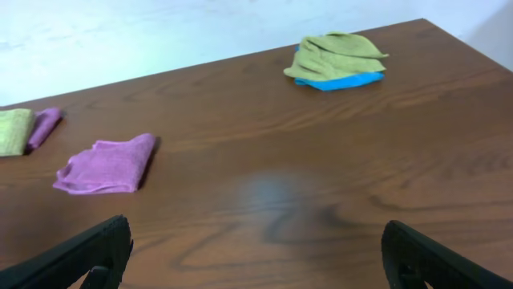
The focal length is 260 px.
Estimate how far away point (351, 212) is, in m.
0.389
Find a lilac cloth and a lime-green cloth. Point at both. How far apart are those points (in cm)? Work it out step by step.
Lilac cloth: pixel (104, 169), depth: about 47.8 cm
Lime-green cloth: pixel (337, 55), depth: about 60.7 cm
Gap in the image plane: about 53.6 cm
Depth gap = 60.7 - 47.8 = 12.9 cm
Distance = sqrt(gap in the image plane^2 + depth gap^2) = sqrt(53.6^2 + 12.9^2) = 55.1 cm
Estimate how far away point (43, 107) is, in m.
0.746
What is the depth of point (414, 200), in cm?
38.7
